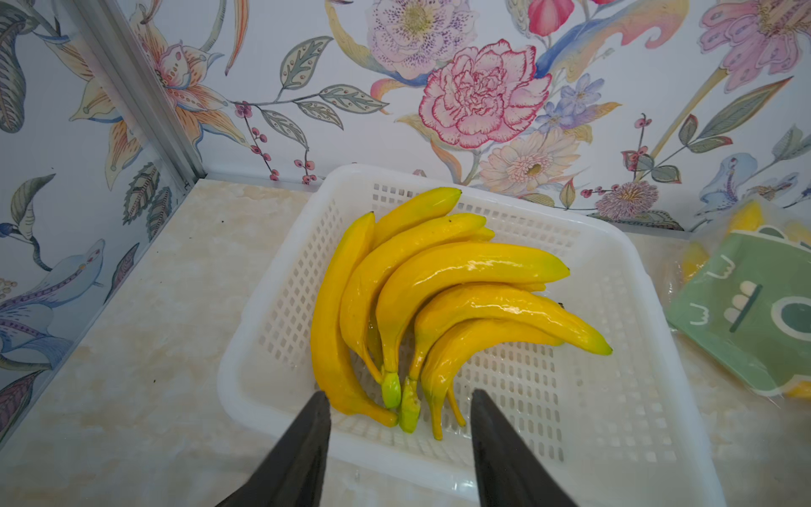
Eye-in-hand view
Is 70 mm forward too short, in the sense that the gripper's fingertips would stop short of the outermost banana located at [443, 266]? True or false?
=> True.
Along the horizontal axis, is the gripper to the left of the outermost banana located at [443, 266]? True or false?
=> True.
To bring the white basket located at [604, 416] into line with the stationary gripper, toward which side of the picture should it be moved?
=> Left.
